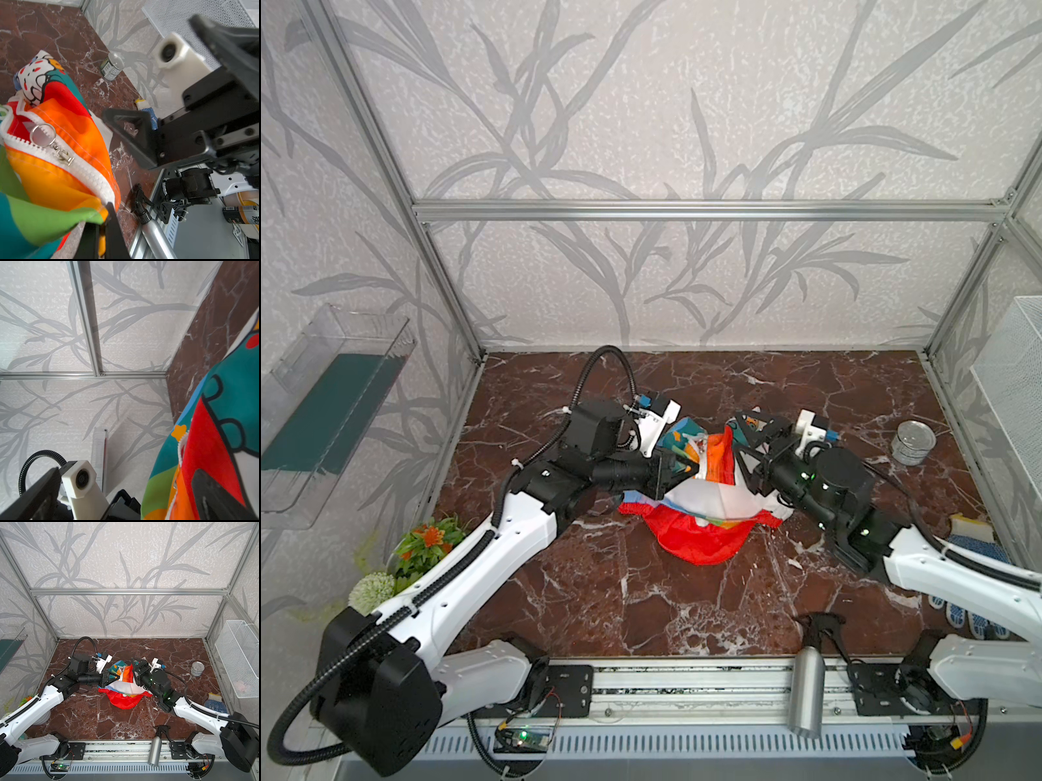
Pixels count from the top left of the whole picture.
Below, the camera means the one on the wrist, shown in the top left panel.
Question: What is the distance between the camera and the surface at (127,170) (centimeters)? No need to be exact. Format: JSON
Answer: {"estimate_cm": 45}

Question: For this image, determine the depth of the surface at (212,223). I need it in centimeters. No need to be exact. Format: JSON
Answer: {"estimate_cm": 68}

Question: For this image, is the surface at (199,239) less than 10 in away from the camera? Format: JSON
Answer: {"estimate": false}

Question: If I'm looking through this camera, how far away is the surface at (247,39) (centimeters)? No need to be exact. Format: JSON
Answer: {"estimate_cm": 10}

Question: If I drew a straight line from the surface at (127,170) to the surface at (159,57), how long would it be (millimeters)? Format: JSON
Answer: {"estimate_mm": 324}

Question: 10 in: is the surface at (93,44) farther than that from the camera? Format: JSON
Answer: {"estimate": true}

